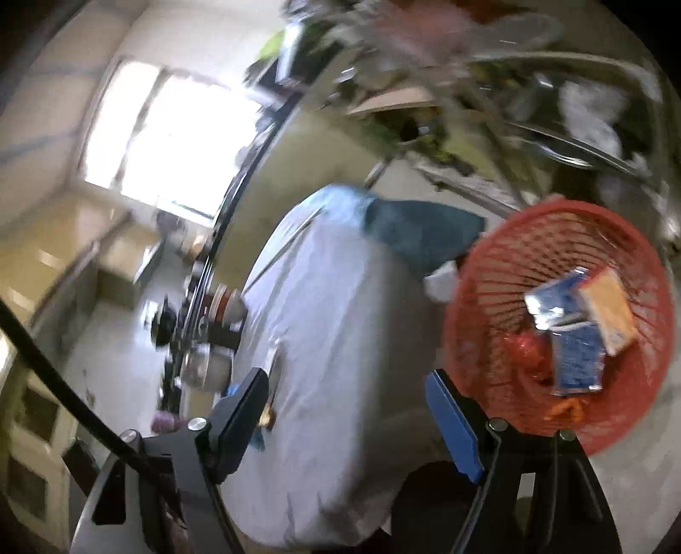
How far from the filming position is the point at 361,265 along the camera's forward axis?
325 mm

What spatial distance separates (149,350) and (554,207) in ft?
6.665

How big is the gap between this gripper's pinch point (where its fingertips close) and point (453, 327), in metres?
0.172

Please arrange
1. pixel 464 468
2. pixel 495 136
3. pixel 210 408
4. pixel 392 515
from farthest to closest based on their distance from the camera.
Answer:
pixel 210 408, pixel 495 136, pixel 392 515, pixel 464 468

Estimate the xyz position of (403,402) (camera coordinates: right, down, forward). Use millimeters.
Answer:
(63, 109, 261)

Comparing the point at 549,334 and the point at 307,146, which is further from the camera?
the point at 307,146

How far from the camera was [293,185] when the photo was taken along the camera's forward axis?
5.015 ft

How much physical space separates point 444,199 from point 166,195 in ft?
7.378

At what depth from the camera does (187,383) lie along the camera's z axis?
702 millimetres

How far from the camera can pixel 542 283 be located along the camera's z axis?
275 mm

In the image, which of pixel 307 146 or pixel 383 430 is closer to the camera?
pixel 383 430

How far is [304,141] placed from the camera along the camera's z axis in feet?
4.495

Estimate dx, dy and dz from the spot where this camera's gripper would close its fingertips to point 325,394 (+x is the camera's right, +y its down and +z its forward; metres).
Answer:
(-0.025, 0.081, 0.185)

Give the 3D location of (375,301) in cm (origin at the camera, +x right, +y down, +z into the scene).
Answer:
(3.5, 0.1, 29.2)

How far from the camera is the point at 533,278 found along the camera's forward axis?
0.898ft

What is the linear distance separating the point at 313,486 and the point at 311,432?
75 millimetres

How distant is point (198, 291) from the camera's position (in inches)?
54.56

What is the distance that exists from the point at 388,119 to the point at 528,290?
4.206 ft

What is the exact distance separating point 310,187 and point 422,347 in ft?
5.010

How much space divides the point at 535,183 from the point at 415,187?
0.918 meters

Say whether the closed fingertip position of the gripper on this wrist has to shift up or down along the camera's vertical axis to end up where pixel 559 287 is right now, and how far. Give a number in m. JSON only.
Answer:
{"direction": "up", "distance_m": 0.052}

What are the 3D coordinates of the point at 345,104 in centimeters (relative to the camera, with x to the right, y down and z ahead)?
(0.2, -69.0, 73.5)

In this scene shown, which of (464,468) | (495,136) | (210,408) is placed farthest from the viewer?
(210,408)

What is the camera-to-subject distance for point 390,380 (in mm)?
262

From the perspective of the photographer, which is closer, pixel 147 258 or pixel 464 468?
pixel 464 468

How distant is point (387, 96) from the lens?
53.5 centimetres

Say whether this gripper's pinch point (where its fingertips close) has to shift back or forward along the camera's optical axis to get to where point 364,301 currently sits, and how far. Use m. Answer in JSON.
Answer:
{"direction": "forward", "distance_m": 0.173}
